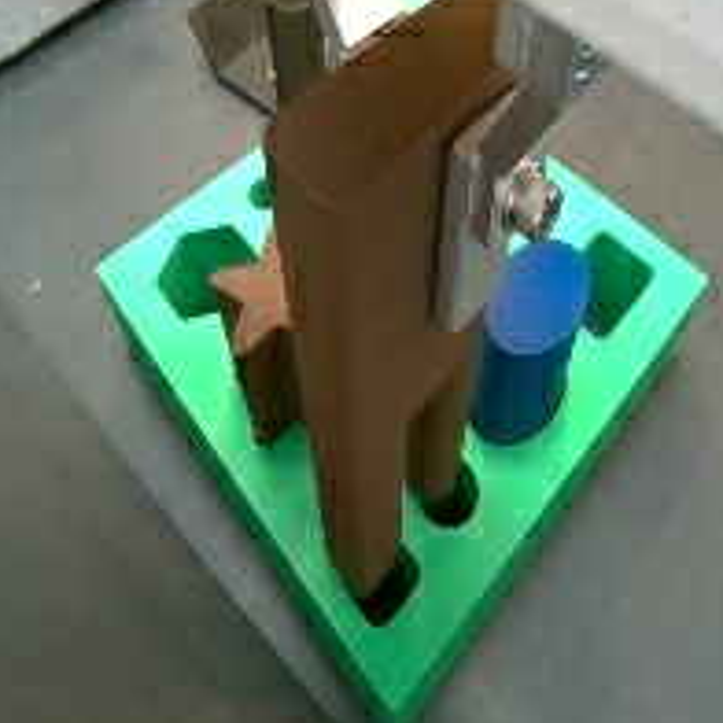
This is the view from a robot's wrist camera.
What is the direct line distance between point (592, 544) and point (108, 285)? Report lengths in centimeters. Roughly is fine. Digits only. 27
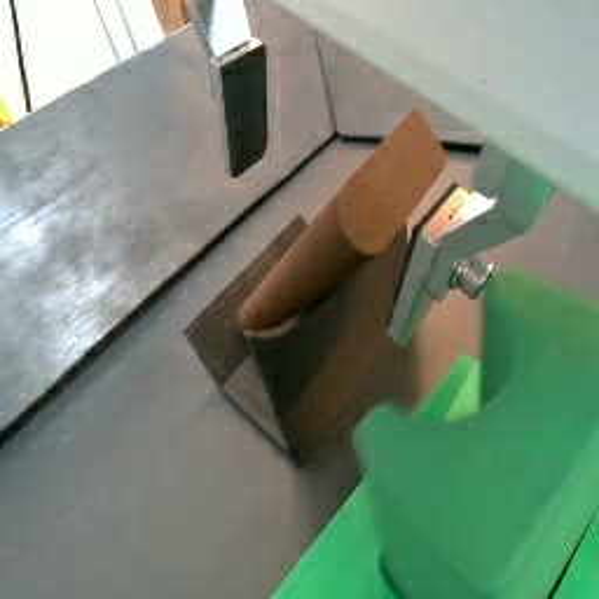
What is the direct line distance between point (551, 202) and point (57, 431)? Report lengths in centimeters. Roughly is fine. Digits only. 41
